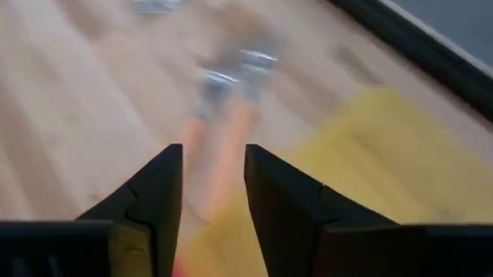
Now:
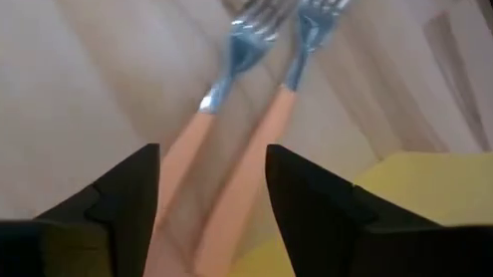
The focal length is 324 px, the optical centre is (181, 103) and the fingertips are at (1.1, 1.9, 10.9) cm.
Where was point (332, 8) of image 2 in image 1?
[268, 57]
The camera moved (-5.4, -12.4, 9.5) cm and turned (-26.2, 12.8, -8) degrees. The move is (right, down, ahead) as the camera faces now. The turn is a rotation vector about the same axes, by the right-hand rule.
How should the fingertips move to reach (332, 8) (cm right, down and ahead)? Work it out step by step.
Same point in image 1: (268, 57)
Lens distortion: small
Without the rotation = (268, 57) rotated by (26.2, -12.8, 8) degrees = (219, -102)
Shift in x = 219 - 332 = -113 px
Pixels from centre = 219 - 181 = 38 px
Depth = (focal length * move right - pixels from centre * move ahead) / shift = (324 * (-5.4) - 38 * 9.5) / (-113) = (-1749.6 - 361) / (-113) = -2110.6 / (-113) = 18.7 cm
Right of the camera = (x - centre x) * depth / focal length = (332 - 181) * 18.7 / 324 = 8.7 cm
Down from the camera = (y - centre y) * depth / focal length = (8 - 103) * 18.7 / 324 = -5.5 cm
From the fingertips = (right, down, depth) - fingertips = (8.7, -5.5, 18.7) - (1.1, 1.9, 10.9) = (7.6, -7.4, 7.8) cm
Between the fingers? no
